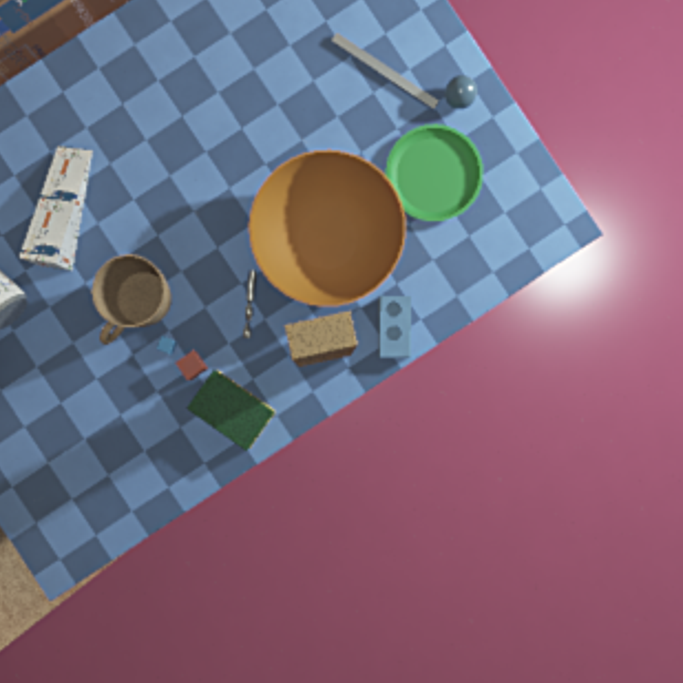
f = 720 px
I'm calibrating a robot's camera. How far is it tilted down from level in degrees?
86 deg
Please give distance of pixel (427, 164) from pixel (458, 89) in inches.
3.9 inches
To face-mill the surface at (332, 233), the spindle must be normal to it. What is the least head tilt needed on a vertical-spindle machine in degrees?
0 deg
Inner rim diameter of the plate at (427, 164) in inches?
4.7 inches
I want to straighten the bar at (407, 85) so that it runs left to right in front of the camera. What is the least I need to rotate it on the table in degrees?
34 deg
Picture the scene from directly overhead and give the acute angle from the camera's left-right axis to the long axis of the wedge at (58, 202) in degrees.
81 deg
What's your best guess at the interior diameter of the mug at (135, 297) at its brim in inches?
3.4 inches
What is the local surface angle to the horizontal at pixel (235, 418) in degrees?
0 deg
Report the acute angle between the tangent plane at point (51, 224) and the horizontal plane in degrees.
19 deg
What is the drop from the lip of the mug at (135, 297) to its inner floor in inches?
2.9 inches
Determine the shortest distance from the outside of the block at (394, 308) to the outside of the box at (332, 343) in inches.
1.5 inches
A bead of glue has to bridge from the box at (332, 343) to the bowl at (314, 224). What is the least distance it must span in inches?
0.9 inches
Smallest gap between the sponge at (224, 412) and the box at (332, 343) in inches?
2.6 inches
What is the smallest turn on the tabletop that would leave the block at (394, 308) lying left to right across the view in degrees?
89 deg
